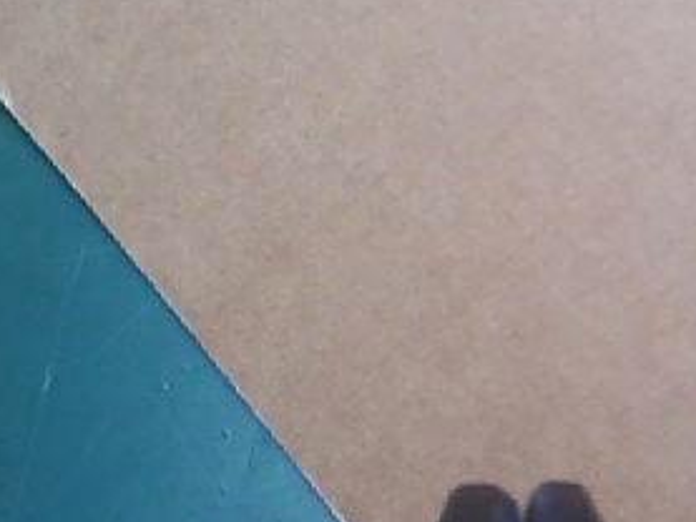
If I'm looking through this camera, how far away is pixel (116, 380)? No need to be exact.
~0.23 m.
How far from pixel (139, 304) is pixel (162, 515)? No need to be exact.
~0.04 m.
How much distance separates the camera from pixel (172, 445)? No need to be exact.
~0.22 m.
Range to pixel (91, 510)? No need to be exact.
~0.22 m.
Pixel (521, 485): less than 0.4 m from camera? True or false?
True.
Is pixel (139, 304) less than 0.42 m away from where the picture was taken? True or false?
True.
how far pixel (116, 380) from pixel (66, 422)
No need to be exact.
~0.01 m.
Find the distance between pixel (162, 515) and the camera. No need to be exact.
~0.22 m.
